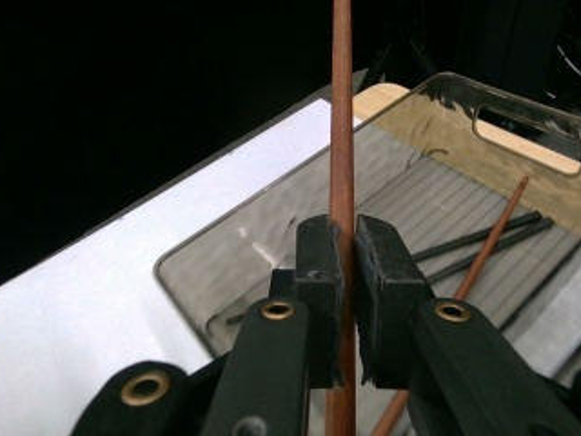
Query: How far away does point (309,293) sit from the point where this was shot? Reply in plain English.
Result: From the viewpoint of this photo, point (309,293) is 72 mm away.
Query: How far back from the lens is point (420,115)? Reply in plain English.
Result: The distance from the camera to point (420,115) is 319 mm.
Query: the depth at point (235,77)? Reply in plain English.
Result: The camera sees point (235,77) at a depth of 793 mm.
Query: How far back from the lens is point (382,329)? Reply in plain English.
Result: The distance between the lens and point (382,329) is 73 mm.
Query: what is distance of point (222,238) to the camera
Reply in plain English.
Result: The camera sees point (222,238) at a depth of 253 mm.
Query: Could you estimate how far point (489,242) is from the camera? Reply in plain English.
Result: From where the picture was taken, point (489,242) is about 273 mm away.
